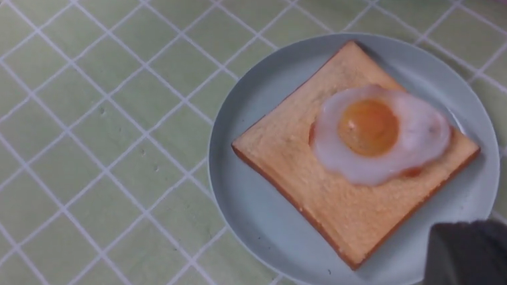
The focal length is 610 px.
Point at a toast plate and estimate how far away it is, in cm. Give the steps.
Pixel: (277, 235)
Endpoints: (252, 253), (449, 67)
Span in the image = √((449 - 252)² + (253 - 67)²) = 271 px
True span ≈ 18.4 cm
Distance from the camera = focal length · true span / span in the image = 610 · 18.4 / 271 = 41.4 cm
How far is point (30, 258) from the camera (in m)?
0.417
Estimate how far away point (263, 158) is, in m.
0.407
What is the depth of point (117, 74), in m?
0.477
